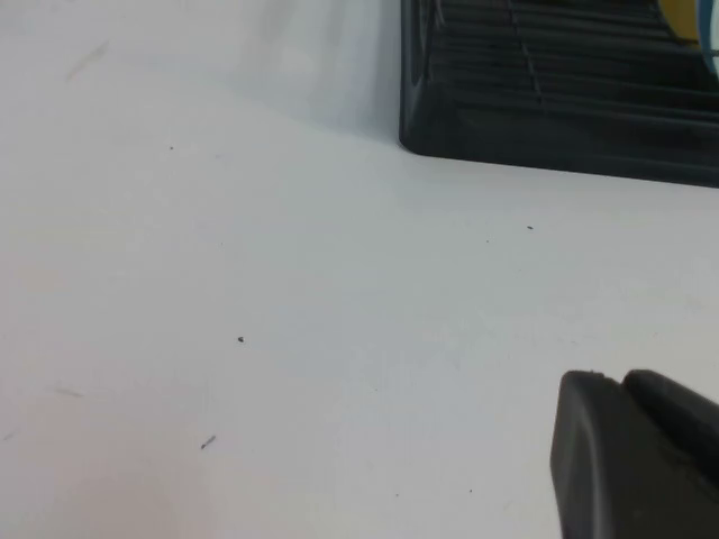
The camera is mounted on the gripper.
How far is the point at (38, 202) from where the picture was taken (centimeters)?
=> 35.6 centimeters.
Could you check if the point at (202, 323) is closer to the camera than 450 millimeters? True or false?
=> True.
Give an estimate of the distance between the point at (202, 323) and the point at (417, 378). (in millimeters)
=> 96 millimeters.
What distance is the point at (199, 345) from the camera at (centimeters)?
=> 29.0 centimeters.
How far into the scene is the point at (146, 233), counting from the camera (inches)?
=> 13.3 inches.
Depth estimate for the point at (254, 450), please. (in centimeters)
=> 25.4 centimeters.
